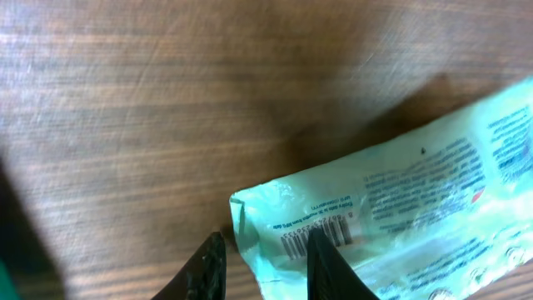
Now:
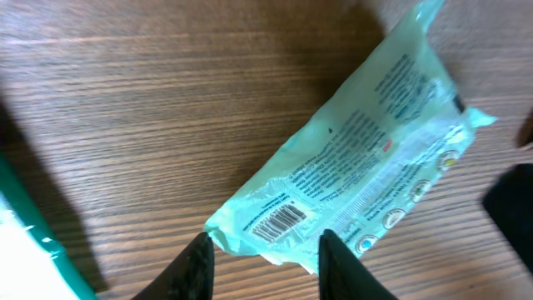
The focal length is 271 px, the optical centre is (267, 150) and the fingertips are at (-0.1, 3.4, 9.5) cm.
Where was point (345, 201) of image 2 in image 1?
[404, 243]
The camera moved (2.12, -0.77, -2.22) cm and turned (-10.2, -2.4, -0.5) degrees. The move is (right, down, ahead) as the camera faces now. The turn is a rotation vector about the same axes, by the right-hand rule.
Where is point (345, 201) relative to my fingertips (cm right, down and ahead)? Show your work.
In image 1: (404, 243)
Lens distortion: small
Without the rotation = (404, 243) rotated by (10.2, 2.4, 0.5) degrees = (412, 194)
Shift in x = 412 - 345 = 67 px
Pixels from centre = 412 - 267 = 145 px
Depth = (focal length * move right - pixels from centre * move ahead) / shift = (271 * 2.12 - 145 * (-2.22)) / 67 = (574.52 - (-321.9)) / 67 = 896.42 / 67 = 13.4 cm
Right of the camera = (x - centre x) * depth / focal length = (345 - 267) * 13.4 / 271 = 3.9 cm
Down from the camera = (y - centre y) * depth / focal length = (201 - 150) * 13.4 / 271 = 2.5 cm
Offset = (right, down, depth) - fingertips = (3.9, 2.5, 13.4) - (-0.1, 3.4, 9.5) = (4.0, -0.9, 3.9) cm
Would the fingertips close on that exact spot? no
